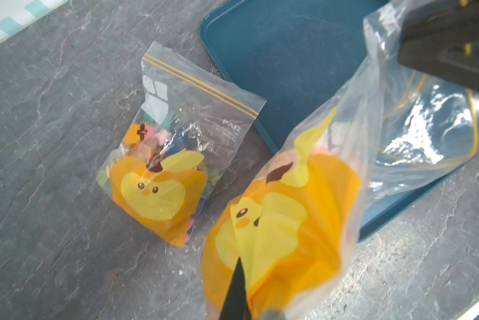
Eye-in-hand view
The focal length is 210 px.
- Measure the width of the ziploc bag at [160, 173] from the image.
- 141 millimetres
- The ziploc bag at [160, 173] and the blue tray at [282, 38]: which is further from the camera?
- The blue tray
